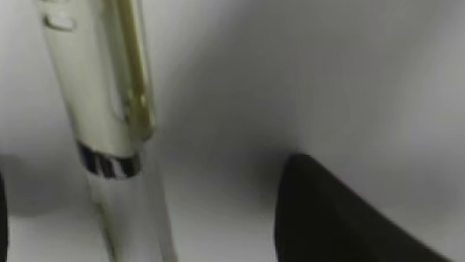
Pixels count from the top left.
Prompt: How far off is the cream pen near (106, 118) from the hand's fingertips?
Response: 1.1 in

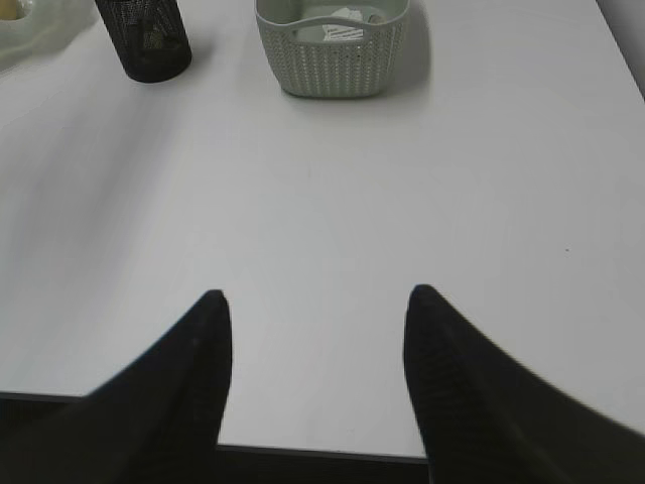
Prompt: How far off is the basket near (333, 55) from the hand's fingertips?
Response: 15.5 in

